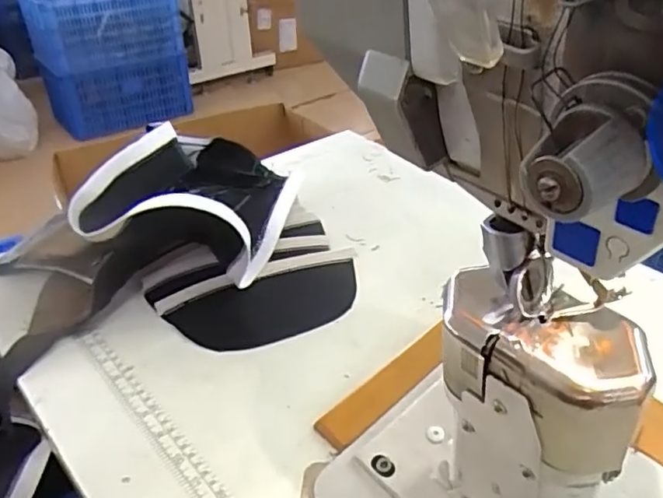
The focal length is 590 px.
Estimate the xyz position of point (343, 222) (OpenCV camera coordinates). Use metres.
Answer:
(0.014, -0.031, 0.672)

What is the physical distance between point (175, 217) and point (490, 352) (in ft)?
0.953

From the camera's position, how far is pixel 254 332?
52.2cm

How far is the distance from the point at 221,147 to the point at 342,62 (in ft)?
1.546

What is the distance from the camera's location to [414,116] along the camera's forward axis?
196mm

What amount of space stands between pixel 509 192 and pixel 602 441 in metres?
0.122

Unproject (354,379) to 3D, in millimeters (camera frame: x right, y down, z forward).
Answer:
(19, 106, 475)

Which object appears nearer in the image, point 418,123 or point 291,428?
point 418,123

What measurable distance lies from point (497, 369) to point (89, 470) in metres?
0.308

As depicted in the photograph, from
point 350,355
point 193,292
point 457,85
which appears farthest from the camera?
point 193,292

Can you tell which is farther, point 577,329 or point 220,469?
point 220,469

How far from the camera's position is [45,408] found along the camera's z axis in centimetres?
46.8

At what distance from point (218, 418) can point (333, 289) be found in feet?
0.546

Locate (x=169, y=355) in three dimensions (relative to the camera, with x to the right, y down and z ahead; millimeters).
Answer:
(-138, 91, 510)

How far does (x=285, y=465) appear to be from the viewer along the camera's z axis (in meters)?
0.414

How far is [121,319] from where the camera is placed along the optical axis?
1.783 ft

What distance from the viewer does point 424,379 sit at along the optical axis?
0.446 m

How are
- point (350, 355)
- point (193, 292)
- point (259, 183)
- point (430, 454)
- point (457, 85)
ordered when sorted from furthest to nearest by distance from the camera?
1. point (259, 183)
2. point (193, 292)
3. point (350, 355)
4. point (430, 454)
5. point (457, 85)

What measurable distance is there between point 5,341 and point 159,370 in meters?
0.144

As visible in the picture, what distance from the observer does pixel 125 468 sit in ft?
1.361

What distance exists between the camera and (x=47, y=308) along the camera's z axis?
21.36 inches

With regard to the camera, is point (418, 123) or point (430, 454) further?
point (430, 454)

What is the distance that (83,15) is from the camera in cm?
245.6
